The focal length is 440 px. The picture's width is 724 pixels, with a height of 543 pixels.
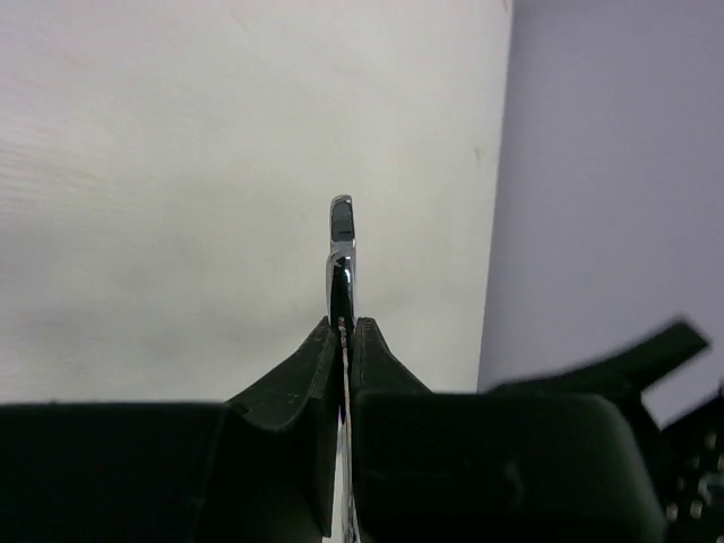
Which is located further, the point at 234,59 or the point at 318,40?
the point at 318,40

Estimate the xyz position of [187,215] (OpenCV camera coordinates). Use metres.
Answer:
(-0.097, -0.033, 0.239)

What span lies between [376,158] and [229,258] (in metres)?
0.179

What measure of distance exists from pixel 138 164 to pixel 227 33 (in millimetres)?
94

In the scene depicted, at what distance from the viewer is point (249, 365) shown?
291 mm

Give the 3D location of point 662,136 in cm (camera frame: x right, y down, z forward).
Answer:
(42.7, -20.2, 62.8)

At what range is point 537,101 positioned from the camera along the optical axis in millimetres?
715

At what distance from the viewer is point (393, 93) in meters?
0.400

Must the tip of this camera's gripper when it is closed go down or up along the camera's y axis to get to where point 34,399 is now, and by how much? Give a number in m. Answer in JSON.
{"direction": "down", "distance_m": 0.036}

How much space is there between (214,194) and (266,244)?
52mm

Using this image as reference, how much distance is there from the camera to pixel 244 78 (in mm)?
260

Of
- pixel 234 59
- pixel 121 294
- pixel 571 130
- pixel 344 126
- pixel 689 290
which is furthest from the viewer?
pixel 571 130

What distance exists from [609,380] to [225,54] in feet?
0.943

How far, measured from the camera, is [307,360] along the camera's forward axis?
0.103m

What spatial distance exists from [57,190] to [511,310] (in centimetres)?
67.8

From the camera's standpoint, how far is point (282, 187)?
297 millimetres

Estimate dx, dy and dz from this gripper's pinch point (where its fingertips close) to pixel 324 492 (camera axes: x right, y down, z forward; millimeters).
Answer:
(-4, 34, -47)

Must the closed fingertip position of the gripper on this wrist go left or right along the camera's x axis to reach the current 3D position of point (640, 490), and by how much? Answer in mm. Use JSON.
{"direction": "right", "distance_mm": 25}

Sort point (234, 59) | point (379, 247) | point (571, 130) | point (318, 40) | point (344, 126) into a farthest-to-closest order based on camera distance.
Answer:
point (571, 130) → point (379, 247) → point (344, 126) → point (318, 40) → point (234, 59)

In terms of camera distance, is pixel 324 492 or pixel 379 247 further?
pixel 379 247

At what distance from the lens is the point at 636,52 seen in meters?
0.644

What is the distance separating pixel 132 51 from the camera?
0.204m

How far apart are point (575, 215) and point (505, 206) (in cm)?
11.1

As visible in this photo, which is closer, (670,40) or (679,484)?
(679,484)

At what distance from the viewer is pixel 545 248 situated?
0.712 meters

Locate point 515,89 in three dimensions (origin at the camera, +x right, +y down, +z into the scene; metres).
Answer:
(0.251, -0.313, 0.733)

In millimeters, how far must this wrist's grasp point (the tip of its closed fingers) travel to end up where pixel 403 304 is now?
319
